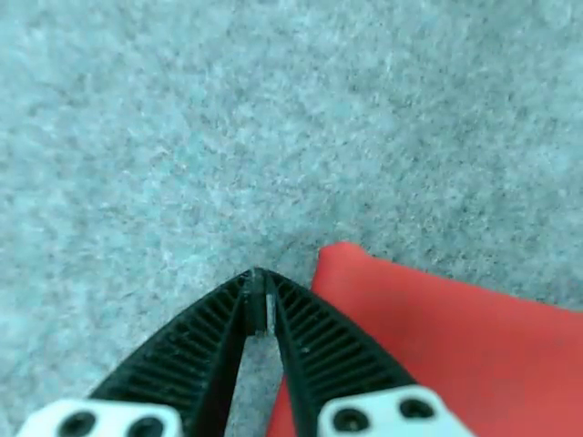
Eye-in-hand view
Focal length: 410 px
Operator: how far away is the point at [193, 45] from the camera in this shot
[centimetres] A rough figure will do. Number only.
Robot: 10
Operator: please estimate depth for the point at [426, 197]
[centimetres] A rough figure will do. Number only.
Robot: 12
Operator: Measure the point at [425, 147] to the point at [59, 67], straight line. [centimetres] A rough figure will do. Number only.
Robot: 10
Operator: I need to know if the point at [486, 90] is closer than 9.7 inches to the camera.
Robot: yes
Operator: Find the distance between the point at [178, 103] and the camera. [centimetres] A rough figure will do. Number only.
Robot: 11
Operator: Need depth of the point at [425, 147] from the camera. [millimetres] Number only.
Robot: 117
